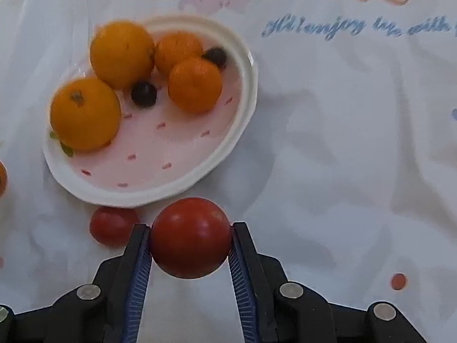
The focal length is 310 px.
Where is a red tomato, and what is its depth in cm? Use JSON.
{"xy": [189, 243], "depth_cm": 10.6}
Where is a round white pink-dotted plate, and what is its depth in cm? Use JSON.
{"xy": [164, 148], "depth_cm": 25.6}
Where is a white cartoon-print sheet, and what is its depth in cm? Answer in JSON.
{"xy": [418, 158], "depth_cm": 17.5}
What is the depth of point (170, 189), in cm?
21.0
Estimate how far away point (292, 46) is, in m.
0.246
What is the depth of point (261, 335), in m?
0.062
